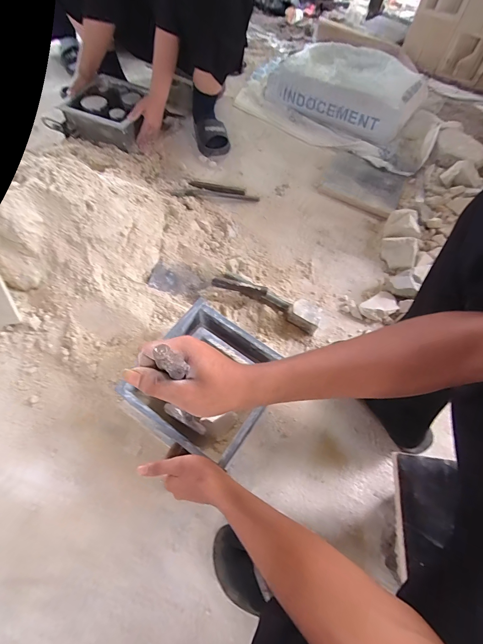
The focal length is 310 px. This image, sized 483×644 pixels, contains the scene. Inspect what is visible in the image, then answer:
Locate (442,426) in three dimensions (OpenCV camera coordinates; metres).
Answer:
(0.414, 0.215, 0.630)

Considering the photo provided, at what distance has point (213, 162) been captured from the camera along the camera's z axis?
0.98m

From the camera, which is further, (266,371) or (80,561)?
(80,561)

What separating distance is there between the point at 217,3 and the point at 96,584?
50.05 inches

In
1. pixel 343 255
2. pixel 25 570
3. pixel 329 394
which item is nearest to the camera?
pixel 329 394

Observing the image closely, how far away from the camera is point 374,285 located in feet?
2.72

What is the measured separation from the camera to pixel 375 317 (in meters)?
0.76

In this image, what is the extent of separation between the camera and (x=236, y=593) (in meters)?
0.49

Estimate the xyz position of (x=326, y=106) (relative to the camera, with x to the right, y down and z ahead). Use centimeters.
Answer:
(30.8, -78.6, 111.6)

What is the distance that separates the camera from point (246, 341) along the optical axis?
1.917 feet

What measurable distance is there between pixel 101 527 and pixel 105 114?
1047mm

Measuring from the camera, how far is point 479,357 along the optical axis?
0.29 m

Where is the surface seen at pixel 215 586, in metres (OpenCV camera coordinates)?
(-0.043, 0.437, 0.506)

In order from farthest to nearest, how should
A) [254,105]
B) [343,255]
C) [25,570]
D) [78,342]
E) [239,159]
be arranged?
[254,105]
[239,159]
[343,255]
[78,342]
[25,570]

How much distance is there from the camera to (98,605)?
0.48 m

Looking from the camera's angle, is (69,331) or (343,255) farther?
(343,255)

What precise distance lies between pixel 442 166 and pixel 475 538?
3.773ft

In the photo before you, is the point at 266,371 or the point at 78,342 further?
the point at 78,342

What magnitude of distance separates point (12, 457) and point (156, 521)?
0.946ft

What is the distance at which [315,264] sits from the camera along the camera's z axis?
33.17 inches

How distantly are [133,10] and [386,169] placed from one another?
2.977 feet

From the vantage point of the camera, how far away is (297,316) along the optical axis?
0.72m

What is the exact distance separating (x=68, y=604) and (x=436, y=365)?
63.6 centimetres
